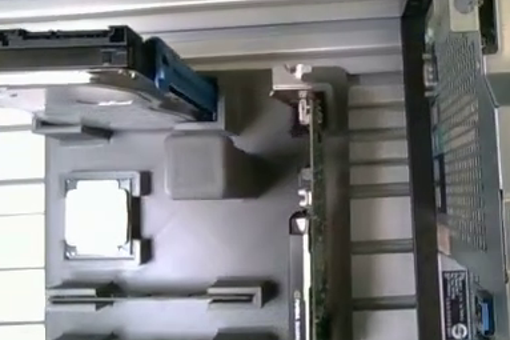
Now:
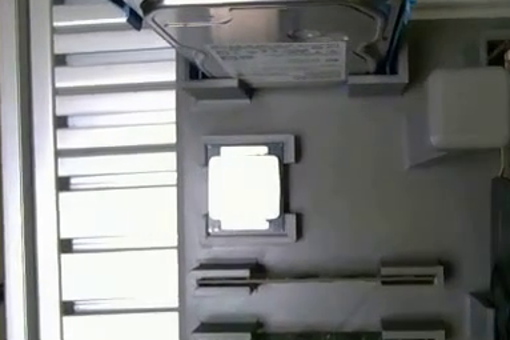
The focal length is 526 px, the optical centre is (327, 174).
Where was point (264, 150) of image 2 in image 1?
[115, 184]
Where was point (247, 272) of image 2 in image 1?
[93, 291]
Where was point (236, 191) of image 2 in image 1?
[89, 220]
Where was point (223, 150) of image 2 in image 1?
[79, 183]
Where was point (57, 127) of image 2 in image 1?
out of view
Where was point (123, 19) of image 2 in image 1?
hidden
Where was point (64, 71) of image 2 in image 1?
out of view
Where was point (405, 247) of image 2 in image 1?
[239, 269]
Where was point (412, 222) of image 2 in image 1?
[245, 247]
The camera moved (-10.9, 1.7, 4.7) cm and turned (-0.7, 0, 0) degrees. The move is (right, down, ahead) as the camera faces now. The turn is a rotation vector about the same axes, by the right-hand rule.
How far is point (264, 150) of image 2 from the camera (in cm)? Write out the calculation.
Same point in image 1: (115, 184)
Lens distortion: small
Corrected for the turn = (115, 184) rotated by (0.7, 0, 0) degrees = (115, 178)
Disparity in x = 115 - 264 = -149 px
Pixels from centre = 115 - 327 = -212 px
Depth = (focal length × move right - pixels from centre × move ahead) / disparity = (526 × (-10.9) - (-212) × 4.7) / (-149) = (-5733.4 - (-996.4)) / (-149) = -4737 / (-149) = 31.8 cm
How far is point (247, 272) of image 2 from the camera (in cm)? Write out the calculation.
Same point in image 1: (93, 291)
Lens distortion: small
Corrected for the turn = (93, 291) rotated by (0.7, 0, 0) degrees = (94, 284)
Disparity in x = 94 - 247 = -153 px
Pixels from centre = 94 - 327 = -233 px
Depth = (focal length × move right - pixels from centre × move ahead) / disparity = (526 × (-10.9) - (-233) × 4.7) / (-153) = (-5733.4 - (-1095.1)) / (-153) = -4638.3 / (-153) = 30.3 cm
